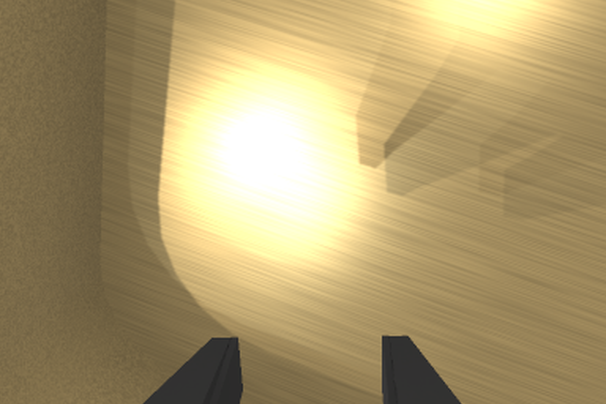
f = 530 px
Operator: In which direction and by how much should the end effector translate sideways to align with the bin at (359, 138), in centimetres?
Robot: 1.2 centimeters to the right
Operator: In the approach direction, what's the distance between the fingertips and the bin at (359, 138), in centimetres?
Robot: About 4.9 centimeters
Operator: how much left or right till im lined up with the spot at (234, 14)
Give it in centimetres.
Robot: 2.4 centimeters to the left
